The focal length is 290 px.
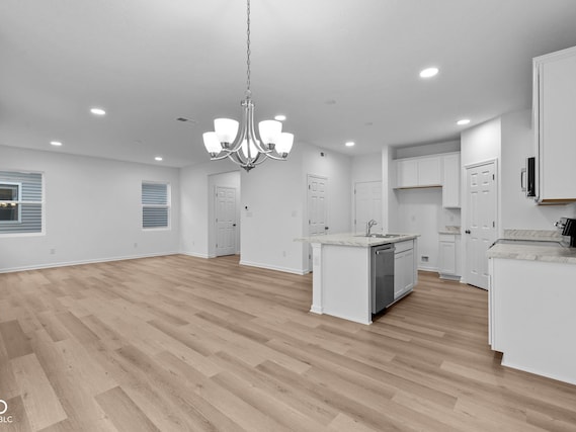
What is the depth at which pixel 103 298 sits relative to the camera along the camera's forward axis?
4.17 metres

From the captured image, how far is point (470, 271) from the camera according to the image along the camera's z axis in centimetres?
501

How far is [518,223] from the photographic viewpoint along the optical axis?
165 inches

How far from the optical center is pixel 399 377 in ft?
7.21

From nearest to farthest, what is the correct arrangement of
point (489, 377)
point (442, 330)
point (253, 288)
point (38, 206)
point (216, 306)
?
point (489, 377) → point (442, 330) → point (216, 306) → point (253, 288) → point (38, 206)

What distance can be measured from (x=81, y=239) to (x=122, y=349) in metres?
5.62

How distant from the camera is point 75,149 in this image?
20.8 feet

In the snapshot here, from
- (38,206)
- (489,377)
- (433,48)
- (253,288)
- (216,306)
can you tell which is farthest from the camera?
(38,206)

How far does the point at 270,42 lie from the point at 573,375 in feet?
11.1

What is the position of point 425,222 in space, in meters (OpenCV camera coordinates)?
(2.93, 0.13, 6.32)

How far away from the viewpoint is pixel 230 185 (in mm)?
8841

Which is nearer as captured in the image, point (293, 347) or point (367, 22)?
point (367, 22)

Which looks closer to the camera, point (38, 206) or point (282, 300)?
point (282, 300)

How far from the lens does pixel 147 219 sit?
8.41 m

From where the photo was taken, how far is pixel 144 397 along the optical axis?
1.94 metres

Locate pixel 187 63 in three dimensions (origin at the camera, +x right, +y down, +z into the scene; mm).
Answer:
(-963, -1467, 2813)

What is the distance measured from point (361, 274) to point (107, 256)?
22.3 ft

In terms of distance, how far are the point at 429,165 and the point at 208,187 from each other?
5.48 meters

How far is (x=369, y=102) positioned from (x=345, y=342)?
115 inches

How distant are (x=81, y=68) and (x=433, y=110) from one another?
14.1 feet

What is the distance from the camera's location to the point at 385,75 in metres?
3.10

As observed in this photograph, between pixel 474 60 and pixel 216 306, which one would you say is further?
pixel 216 306

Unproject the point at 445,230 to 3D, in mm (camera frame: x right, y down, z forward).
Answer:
(3100, 279, 5839)
